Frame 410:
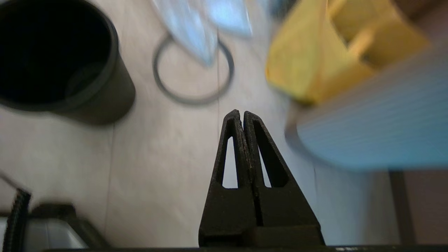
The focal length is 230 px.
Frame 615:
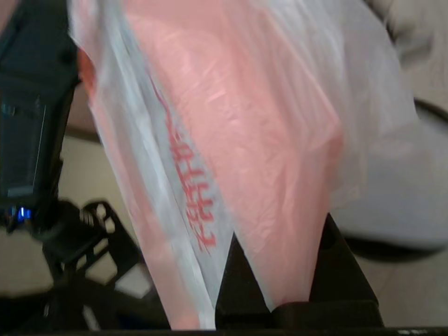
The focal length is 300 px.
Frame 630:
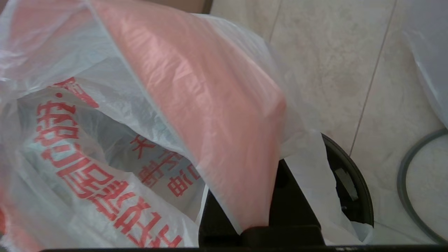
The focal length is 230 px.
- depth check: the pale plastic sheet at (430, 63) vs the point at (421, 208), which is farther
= point at (421, 208)
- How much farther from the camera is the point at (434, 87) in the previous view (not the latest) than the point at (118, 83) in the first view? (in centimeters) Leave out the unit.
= 15.4
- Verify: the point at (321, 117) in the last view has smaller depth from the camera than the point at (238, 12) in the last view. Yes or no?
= Yes
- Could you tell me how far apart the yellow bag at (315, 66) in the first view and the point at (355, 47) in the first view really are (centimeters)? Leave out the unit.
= 13.2
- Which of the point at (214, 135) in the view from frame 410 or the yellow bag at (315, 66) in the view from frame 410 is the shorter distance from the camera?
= yellow bag at (315, 66) in the view from frame 410
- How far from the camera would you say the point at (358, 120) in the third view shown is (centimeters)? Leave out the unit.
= 53.3
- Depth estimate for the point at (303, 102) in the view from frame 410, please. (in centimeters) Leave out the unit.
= 76.4
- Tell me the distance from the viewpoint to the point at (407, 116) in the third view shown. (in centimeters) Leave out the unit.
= 47.9
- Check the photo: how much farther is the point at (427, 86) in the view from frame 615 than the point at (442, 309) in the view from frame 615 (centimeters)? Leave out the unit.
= 9.1
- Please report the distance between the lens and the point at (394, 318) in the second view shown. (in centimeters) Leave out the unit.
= 61.1
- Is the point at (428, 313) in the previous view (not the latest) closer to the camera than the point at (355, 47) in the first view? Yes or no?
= No
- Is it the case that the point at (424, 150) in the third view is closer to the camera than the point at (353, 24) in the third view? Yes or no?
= Yes
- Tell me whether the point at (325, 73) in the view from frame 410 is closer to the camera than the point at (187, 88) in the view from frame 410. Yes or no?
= Yes
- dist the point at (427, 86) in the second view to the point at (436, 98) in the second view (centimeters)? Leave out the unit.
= 3.5
